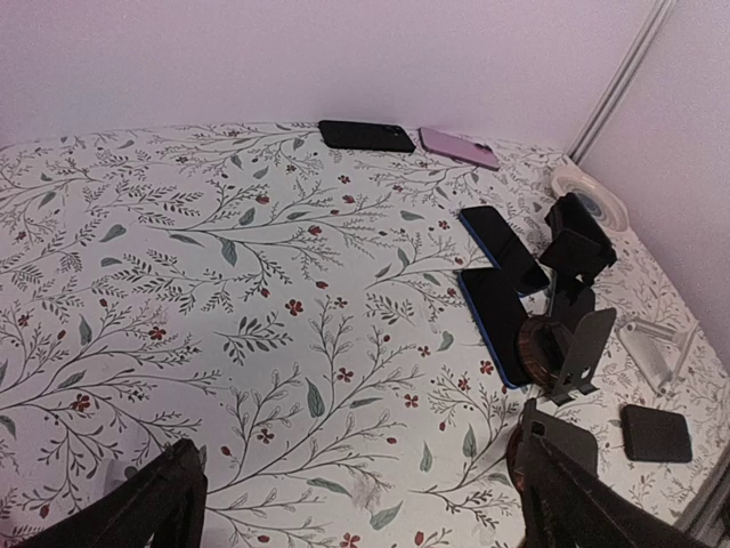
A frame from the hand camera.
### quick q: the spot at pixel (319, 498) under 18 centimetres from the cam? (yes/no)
no

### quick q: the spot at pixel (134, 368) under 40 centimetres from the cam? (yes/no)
yes

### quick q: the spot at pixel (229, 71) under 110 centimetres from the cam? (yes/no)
yes

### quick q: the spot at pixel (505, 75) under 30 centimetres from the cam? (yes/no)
no

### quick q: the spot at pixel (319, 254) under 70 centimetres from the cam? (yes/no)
yes

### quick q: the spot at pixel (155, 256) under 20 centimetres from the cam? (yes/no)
no

